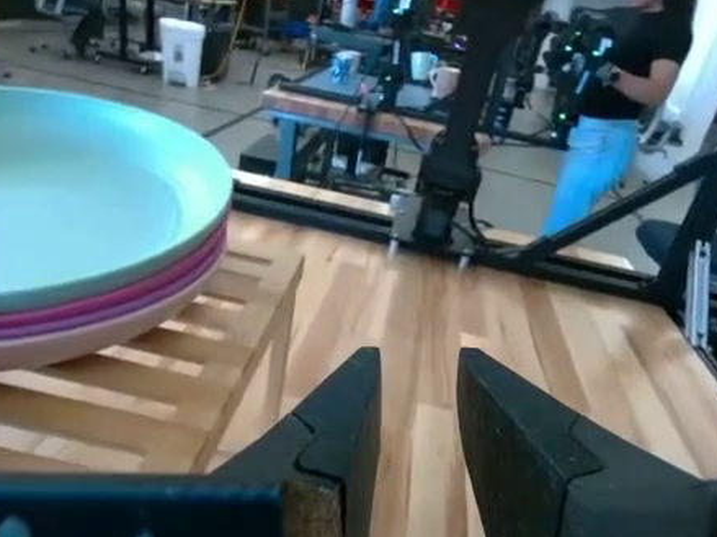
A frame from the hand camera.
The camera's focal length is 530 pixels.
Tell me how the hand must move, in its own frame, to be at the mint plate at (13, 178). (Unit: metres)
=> 0.210 metres left, 0.010 metres up, 0.191 metres forward
